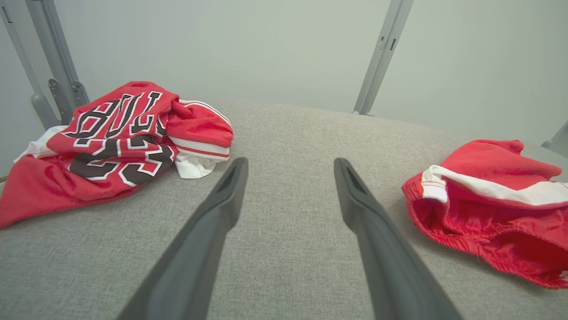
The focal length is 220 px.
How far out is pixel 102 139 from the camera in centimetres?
18.7

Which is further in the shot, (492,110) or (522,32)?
(492,110)

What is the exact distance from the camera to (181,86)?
0.655 metres

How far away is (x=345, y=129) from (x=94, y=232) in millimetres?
339

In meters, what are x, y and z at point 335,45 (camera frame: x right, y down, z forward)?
(0.148, -0.314, 0.626)

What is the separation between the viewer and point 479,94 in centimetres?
73.5

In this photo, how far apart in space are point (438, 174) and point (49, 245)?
330 mm

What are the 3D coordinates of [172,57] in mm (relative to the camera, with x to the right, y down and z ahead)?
(-318, -275, 607)

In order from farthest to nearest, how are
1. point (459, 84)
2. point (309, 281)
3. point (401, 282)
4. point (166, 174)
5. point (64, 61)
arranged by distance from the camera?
point (459, 84)
point (64, 61)
point (166, 174)
point (309, 281)
point (401, 282)

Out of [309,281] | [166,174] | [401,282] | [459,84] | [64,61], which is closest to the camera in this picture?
[401,282]

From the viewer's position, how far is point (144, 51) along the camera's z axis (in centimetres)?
59.0

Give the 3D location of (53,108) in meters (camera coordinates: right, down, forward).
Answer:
(-0.639, -0.125, 0.562)

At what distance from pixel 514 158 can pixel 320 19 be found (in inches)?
20.88

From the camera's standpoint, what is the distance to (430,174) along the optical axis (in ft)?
0.632

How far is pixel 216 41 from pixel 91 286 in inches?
23.99

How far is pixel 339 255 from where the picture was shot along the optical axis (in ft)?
0.614

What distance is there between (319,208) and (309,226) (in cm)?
2.5

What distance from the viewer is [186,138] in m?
0.218

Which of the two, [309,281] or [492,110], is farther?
[492,110]

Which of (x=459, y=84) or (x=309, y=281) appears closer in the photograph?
(x=309, y=281)

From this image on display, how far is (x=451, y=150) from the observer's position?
1.191 ft

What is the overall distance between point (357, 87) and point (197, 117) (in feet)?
1.991

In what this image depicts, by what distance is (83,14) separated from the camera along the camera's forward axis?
20.32 inches
